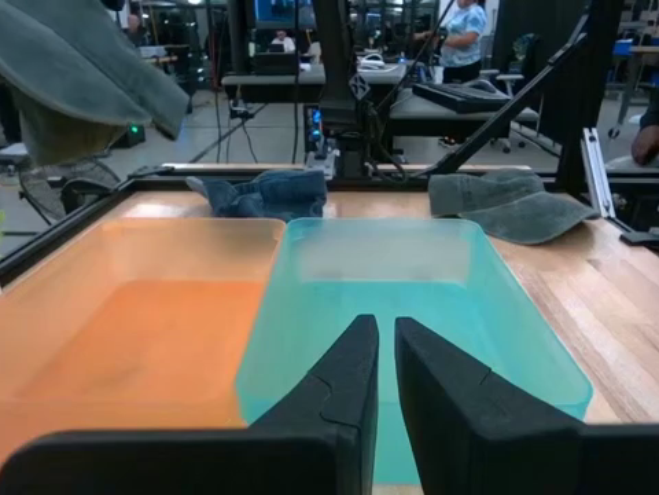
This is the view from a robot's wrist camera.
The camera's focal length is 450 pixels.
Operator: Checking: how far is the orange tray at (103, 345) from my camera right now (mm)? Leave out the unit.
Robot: 378
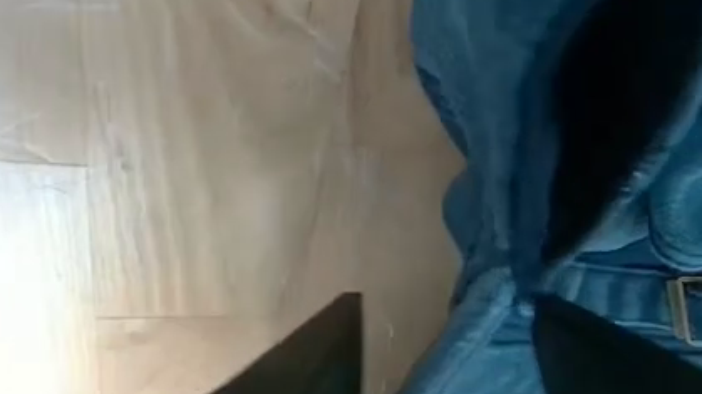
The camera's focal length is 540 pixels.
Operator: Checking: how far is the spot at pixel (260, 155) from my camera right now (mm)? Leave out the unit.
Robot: 125
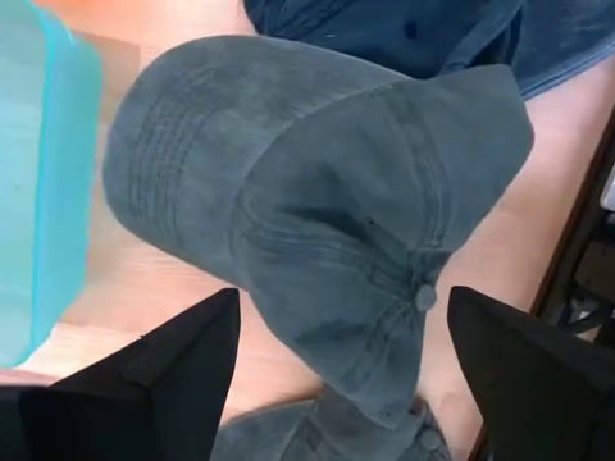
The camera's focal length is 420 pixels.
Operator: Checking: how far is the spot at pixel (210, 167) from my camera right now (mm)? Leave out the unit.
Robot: 191
